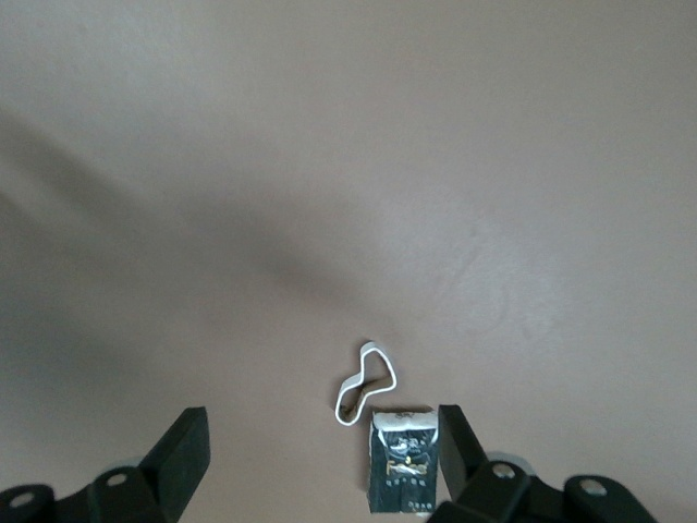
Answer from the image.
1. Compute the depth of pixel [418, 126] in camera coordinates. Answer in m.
Close to 0.310m.
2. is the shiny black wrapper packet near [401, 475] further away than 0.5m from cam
no
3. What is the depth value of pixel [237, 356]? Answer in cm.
Looks like 33.2cm.
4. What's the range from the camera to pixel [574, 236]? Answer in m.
It's about 0.315m away.
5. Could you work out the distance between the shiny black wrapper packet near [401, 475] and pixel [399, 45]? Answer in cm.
Roughly 31.7cm.
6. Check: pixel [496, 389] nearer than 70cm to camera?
yes
